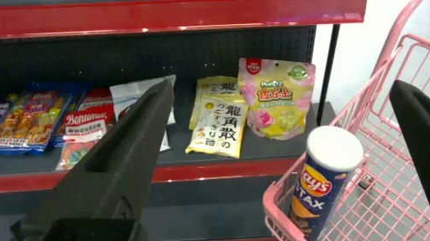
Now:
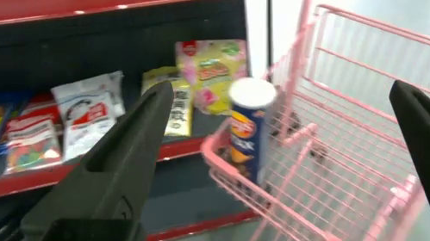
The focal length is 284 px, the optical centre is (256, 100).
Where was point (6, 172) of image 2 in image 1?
[58, 167]
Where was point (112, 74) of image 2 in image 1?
[167, 78]
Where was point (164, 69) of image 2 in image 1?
[219, 78]
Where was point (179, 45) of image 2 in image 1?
[243, 61]
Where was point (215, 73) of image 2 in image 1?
[276, 96]
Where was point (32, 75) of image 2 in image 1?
[92, 69]
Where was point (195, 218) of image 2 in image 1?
[228, 234]
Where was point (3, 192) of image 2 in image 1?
[53, 185]
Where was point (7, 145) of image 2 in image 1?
[62, 139]
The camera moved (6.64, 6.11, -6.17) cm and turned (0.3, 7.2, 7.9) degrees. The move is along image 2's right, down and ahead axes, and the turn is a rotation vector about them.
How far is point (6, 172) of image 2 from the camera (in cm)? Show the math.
In image 1: (58, 167)
Lens distortion: small
Without the rotation = (58, 167) rotated by (-0.3, -7.2, -7.9) degrees = (12, 208)
Disparity in y = 208 - 172 = 36 px
Pixels from centre = 208 - 100 = 108 px
Depth = (focal length * move down - pixels from centre * move ahead) / disparity = (284 * 6.11 - 108 * (-6.17)) / 36 = (1735.24 - (-666.36)) / 36 = 2401.6 / 36 = 66.7 cm
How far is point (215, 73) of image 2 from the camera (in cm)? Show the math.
In image 1: (276, 96)
Lens distortion: small
Without the rotation = (276, 96) rotated by (-0.3, -7.2, -7.9) degrees = (240, 97)
Disparity in x = 240 - 215 = 25 px
Pixels from centre = 240 - 256 = -16 px
Depth = (focal length * move right - pixels from centre * move ahead) / disparity = (284 * 6.64 - (-16) * (-6.17)) / 25 = (1885.76 - 98.72) / 25 = 1787.04 / 25 = 71.5 cm
